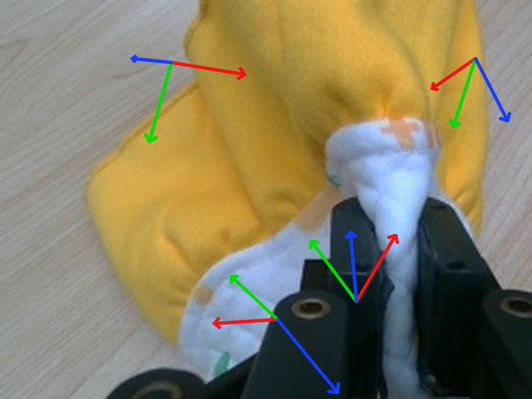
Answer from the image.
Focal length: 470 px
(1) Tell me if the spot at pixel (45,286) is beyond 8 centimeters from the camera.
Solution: Yes.
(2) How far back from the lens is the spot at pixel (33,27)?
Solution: 25 centimeters.
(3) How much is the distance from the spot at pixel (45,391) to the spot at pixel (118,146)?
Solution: 9 centimeters.
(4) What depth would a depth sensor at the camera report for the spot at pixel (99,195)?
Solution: 19 centimeters.
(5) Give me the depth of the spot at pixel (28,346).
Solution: 18 centimeters.
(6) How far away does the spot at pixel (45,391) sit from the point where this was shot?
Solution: 18 centimeters.
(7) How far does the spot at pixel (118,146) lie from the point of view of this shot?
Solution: 20 centimeters.
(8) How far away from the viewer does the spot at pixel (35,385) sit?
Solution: 18 centimeters.
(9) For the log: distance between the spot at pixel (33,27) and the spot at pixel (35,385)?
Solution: 17 centimeters.
